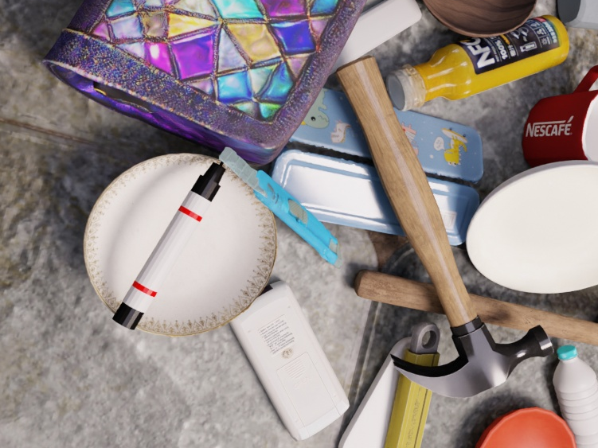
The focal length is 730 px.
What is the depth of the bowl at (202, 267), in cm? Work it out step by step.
Edges: (83, 245), (278, 245)
Actual size across the view ≈ 15.7 cm
Apparent size = 278 - 83 = 195 px
Depth = focal length * actual size / apparent size = 730 * 15.7 / 195 = 58.8 cm
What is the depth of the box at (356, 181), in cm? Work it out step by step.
Edges: (280, 154), (477, 207)
Actual size across the view ≈ 18.9 cm
Apparent size = sqrt((477 - 280)^2 + (207 - 154)^2) = 204 px
Depth = focal length * actual size / apparent size = 730 * 18.9 / 204 = 67.6 cm
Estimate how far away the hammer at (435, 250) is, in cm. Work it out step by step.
Edges: (336, 73), (517, 365)
Actual size across the view ≈ 30.0 cm
Apparent size = sqrt((517 - 336)^2 + (365 - 73)^2) = 344 px
Depth = focal length * actual size / apparent size = 730 * 30.0 / 344 = 63.7 cm
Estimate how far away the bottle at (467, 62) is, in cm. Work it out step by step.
Edges: (388, 93), (567, 35)
Actual size across the view ≈ 18.2 cm
Apparent size = sqrt((567 - 388)^2 + (93 - 35)^2) = 188 px
Depth = focal length * actual size / apparent size = 730 * 18.2 / 188 = 70.7 cm
